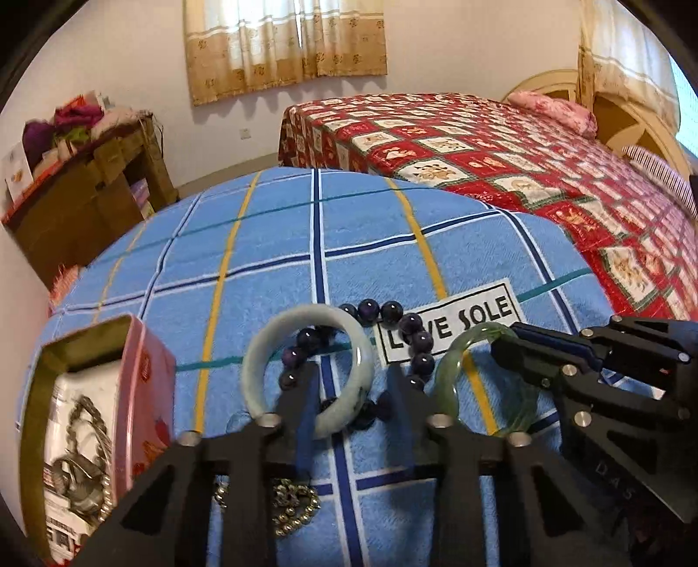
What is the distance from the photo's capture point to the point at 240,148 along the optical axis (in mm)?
1716

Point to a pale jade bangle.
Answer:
[306,319]

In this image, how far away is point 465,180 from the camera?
31.0 cm

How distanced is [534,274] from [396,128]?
19.20 inches

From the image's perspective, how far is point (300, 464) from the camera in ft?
0.22

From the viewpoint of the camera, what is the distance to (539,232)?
0.552ft

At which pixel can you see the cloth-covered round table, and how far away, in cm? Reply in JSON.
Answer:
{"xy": [349, 227], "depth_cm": 21.6}

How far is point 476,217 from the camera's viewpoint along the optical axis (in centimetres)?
19.3

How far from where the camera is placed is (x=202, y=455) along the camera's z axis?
0.06 metres

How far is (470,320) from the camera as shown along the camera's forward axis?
6.07 inches

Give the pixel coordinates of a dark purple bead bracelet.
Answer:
[415,336]

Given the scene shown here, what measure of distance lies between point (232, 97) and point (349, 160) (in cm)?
167.6

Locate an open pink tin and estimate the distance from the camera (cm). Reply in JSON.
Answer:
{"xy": [144, 393], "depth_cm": 10.7}

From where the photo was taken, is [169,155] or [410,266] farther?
[169,155]

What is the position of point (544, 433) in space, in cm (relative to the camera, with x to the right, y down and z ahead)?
(9.9, 6.8, 9.9)

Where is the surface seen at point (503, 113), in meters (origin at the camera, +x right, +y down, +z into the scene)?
(0.722, -0.892, 0.893)

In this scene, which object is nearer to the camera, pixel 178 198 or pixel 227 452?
pixel 227 452

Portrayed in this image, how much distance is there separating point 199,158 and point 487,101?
2080 millimetres

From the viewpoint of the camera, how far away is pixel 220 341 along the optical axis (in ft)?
0.53

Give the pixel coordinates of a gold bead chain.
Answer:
[292, 506]

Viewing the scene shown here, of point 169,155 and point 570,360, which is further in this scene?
point 169,155

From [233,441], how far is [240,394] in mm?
74
